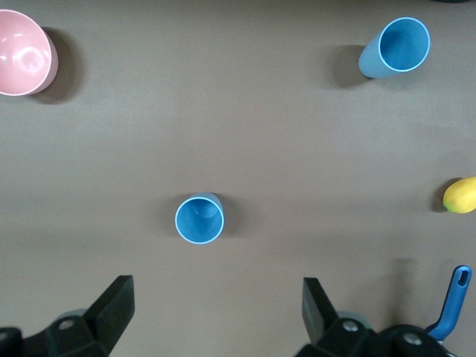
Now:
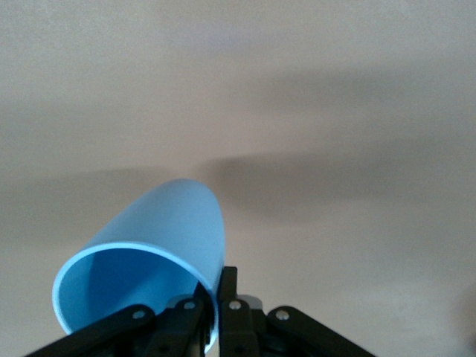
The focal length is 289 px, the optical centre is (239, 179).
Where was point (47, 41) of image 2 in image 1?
[128, 127]
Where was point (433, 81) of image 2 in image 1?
[302, 163]
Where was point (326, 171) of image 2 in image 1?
[251, 203]
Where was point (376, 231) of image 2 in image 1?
[281, 245]
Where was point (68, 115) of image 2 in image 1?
[127, 159]
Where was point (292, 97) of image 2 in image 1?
[234, 163]
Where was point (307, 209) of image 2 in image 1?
[240, 225]
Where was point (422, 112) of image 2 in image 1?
[299, 178]
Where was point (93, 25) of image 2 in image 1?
[149, 123]
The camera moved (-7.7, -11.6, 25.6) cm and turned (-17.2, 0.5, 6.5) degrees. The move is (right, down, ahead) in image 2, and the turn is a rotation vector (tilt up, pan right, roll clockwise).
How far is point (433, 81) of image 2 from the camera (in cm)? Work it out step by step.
Match in image 1: (302, 163)
Lens distortion: small
Corrected for the turn = (302, 163) rotated by (17.2, -0.5, -6.5) degrees = (296, 64)
Shift in x = 296 - 433 = -137 px
Pixels from centre = 296 - 239 = 57 px
Depth = (focal length * move right - pixels from centre * move ahead) / shift = (289 * (-7.7) - 57 * 25.6) / (-137) = (-2225.3 - 1459.2) / (-137) = -3684.5 / (-137) = 26.9 cm
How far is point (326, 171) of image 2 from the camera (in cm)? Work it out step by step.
Match in image 1: (251, 203)
Lens distortion: small
Corrected for the turn = (251, 203) rotated by (17.2, -0.5, -6.5) degrees = (246, 114)
Shift in x = 246 - 326 = -80 px
Pixels from centre = 246 - 239 = 7 px
Depth = (focal length * move right - pixels from centre * move ahead) / shift = (289 * (-7.7) - 7 * 25.6) / (-80) = (-2225.3 - 179.2) / (-80) = -2404.5 / (-80) = 30.1 cm
